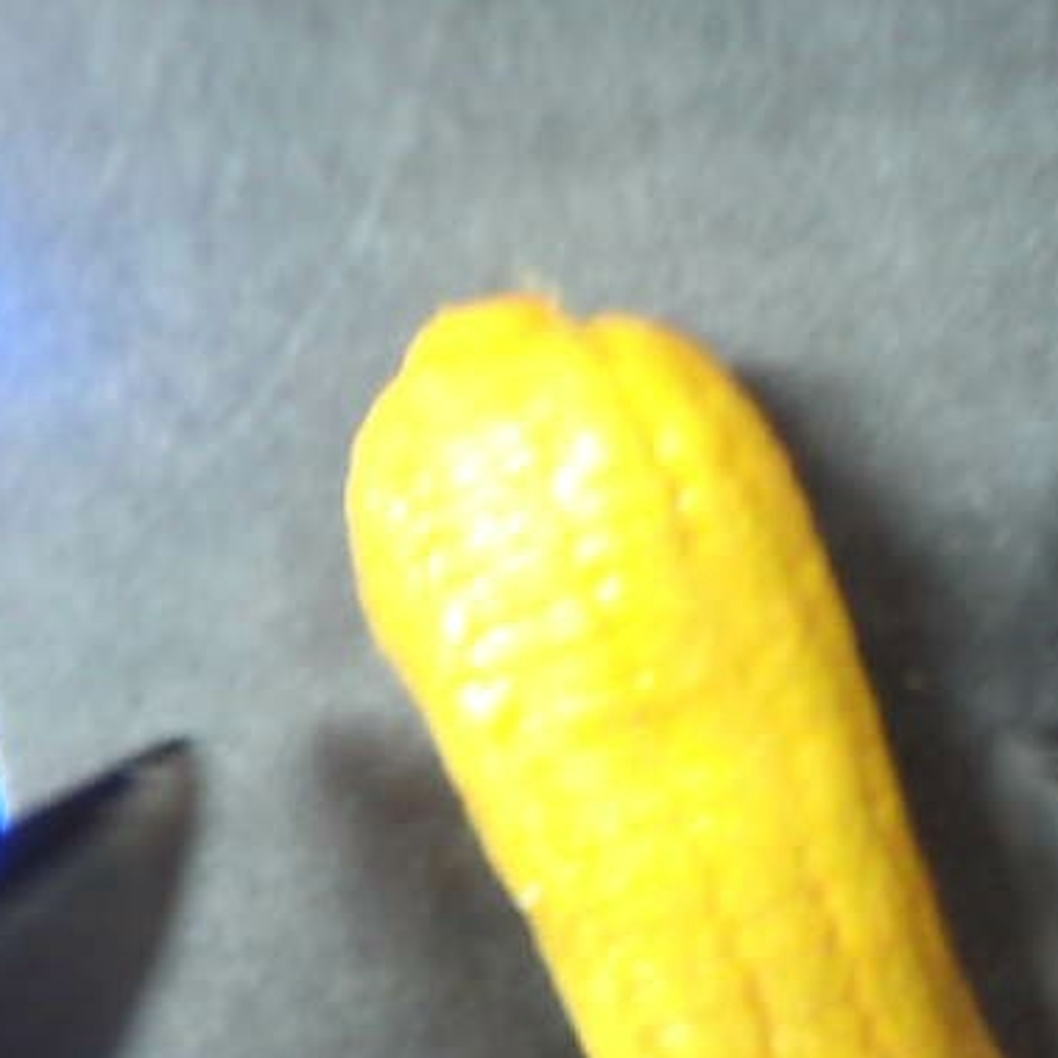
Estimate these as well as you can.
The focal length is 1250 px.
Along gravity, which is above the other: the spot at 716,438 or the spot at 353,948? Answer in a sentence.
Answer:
The spot at 716,438 is higher.
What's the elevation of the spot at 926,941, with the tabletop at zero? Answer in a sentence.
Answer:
It's 25 millimeters up.
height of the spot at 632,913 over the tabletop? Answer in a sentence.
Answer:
Its height is 33 millimeters.
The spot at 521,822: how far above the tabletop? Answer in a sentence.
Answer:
Its height is 30 millimeters.
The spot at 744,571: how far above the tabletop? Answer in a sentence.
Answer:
It's 31 millimeters up.
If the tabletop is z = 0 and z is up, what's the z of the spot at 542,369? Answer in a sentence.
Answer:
It's 30 millimeters up.
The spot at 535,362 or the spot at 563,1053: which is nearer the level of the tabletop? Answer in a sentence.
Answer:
It's the spot at 563,1053.
